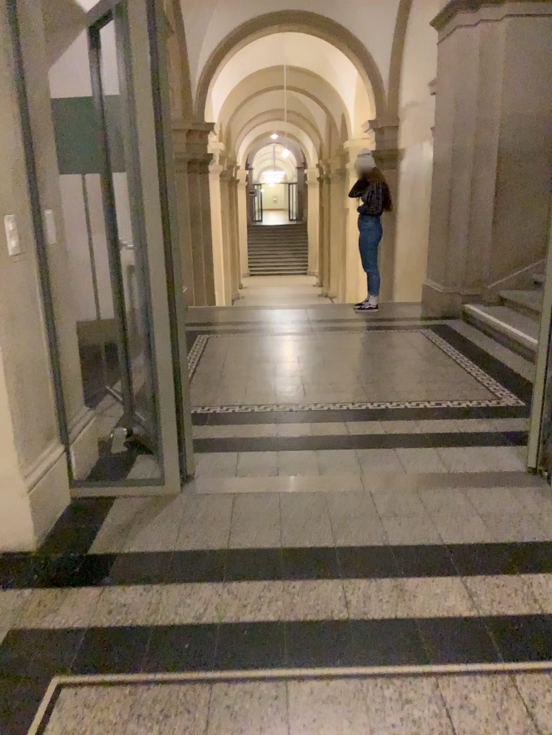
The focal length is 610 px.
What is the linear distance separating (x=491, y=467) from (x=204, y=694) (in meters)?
1.82

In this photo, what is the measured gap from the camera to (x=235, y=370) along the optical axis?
4543 mm

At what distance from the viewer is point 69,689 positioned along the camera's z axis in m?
1.61

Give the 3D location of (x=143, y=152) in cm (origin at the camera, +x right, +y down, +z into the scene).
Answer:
(-50, -80, 234)

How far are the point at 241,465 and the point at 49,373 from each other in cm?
101

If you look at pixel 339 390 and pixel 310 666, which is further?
pixel 339 390

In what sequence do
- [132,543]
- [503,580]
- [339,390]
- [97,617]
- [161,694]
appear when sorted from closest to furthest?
[161,694] → [97,617] → [503,580] → [132,543] → [339,390]

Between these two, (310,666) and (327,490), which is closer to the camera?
(310,666)

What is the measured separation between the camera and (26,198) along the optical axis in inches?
88.2

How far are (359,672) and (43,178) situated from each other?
6.98 ft

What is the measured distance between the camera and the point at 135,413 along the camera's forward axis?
3.48 meters

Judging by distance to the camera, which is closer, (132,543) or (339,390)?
(132,543)

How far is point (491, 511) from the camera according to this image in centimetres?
248

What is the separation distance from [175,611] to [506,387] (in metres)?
2.91

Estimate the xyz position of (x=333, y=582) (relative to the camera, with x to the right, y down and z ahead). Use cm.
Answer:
(20, 75, 203)

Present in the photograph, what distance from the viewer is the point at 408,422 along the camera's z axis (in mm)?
3492

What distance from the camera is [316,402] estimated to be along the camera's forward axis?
12.7ft

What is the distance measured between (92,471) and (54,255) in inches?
40.9

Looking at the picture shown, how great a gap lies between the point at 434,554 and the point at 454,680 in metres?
0.60

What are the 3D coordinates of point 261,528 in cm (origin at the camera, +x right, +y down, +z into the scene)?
(-5, 67, 239)

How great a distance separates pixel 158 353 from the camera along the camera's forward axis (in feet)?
8.52

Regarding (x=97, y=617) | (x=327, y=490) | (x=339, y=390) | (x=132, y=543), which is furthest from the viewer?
(x=339, y=390)

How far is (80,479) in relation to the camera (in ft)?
9.13
